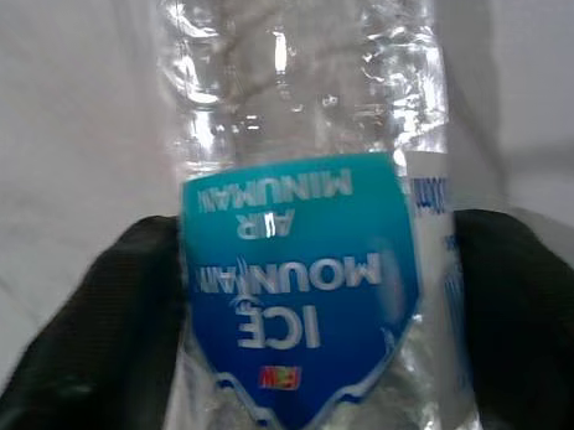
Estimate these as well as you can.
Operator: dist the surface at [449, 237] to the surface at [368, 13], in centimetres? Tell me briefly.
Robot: The Euclidean distance from the surface at [449, 237] to the surface at [368, 13] measures 3.9 cm.
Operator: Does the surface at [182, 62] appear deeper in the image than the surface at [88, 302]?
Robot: yes
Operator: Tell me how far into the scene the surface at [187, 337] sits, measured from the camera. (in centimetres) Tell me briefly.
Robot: The surface at [187, 337] appears at a camera distance of 8.6 cm.
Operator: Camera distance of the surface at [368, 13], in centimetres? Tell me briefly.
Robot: Seen from the camera, the surface at [368, 13] lies at a depth of 8.1 cm.
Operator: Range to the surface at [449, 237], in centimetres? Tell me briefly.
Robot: The surface at [449, 237] appears at a camera distance of 7.8 cm.
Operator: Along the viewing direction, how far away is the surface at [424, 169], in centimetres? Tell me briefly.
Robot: Relative to the camera, the surface at [424, 169] sits at a depth of 7.6 cm.
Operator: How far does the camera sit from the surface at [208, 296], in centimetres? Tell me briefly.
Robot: The distance from the camera to the surface at [208, 296] is 7.9 cm.
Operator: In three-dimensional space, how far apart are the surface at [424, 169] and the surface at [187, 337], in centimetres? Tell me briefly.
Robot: The 3D distance between the surface at [424, 169] and the surface at [187, 337] comes to 4.8 cm.
